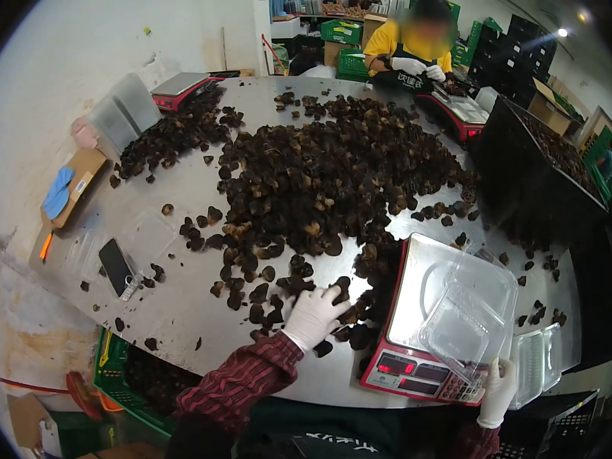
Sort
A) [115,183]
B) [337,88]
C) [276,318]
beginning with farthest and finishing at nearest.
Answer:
1. [337,88]
2. [115,183]
3. [276,318]

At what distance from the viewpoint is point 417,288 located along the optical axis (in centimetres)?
37.9

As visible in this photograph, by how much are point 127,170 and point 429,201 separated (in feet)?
3.59

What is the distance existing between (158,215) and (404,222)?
692 millimetres

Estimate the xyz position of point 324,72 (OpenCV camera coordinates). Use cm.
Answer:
(20.1, -175.7, 219.0)

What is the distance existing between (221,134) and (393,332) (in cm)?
78.6

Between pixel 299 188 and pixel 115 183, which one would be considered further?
pixel 115 183

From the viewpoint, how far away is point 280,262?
20.40 inches

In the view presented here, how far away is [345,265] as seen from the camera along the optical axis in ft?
1.71

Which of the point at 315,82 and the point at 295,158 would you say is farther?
the point at 315,82

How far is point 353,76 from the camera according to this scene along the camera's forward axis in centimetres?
200.8

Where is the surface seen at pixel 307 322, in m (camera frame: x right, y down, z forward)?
(0.002, 0.156, 0.373)

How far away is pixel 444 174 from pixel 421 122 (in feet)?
1.06

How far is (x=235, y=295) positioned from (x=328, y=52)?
114.22 inches

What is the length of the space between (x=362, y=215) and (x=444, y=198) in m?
0.30

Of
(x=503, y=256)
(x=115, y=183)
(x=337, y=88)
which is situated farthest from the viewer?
(x=337, y=88)

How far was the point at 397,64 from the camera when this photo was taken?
2.630ft

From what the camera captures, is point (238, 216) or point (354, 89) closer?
point (238, 216)

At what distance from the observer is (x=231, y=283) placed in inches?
18.81

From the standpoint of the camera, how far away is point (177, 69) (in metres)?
1.52

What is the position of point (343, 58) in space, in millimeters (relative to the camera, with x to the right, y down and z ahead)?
(389, -1820, 1978)

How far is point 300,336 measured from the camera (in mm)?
361

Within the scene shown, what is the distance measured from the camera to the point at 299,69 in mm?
2528
